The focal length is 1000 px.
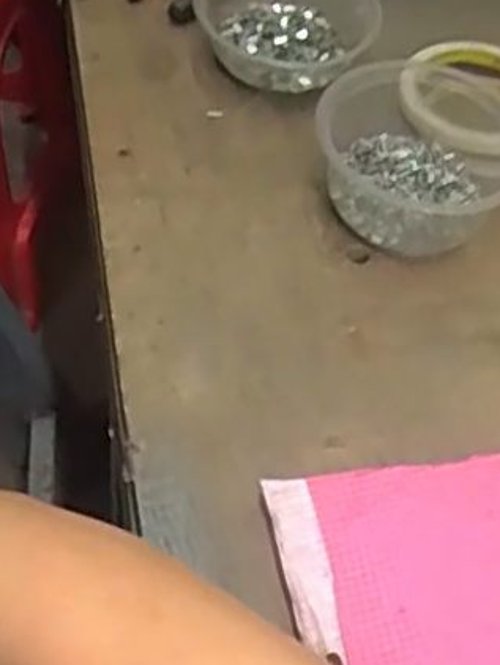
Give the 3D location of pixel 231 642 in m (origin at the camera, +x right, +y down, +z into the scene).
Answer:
(-0.006, 0.096, 0.316)

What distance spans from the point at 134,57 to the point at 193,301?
204 mm

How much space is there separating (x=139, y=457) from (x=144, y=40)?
30.6 cm

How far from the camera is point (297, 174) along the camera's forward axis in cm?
57.0

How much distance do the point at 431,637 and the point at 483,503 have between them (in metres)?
0.069

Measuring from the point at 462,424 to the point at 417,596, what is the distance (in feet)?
0.305

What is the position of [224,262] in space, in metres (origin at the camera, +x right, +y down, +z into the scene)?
(-0.014, -0.038, 0.536)

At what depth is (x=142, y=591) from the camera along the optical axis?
318 millimetres

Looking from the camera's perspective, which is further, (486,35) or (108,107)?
(486,35)

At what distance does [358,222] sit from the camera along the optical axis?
54.5 centimetres

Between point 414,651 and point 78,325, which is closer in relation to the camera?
point 414,651

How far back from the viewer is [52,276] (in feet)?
4.258

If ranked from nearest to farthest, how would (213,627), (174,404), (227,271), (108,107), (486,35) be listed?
(213,627) < (174,404) < (227,271) < (108,107) < (486,35)

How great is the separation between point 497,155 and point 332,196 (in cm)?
11.1

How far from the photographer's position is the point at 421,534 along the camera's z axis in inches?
17.53

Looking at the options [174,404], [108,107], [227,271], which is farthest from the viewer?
[108,107]

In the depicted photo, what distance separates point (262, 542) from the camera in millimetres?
445

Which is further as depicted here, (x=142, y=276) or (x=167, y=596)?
(x=142, y=276)

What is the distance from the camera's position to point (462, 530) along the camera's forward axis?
0.448 meters

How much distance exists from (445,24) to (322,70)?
0.398 ft

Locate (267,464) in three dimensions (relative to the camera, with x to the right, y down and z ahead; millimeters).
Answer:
(8, 61, 470)

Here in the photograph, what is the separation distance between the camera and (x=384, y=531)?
0.444 meters

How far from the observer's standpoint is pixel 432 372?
0.507 metres
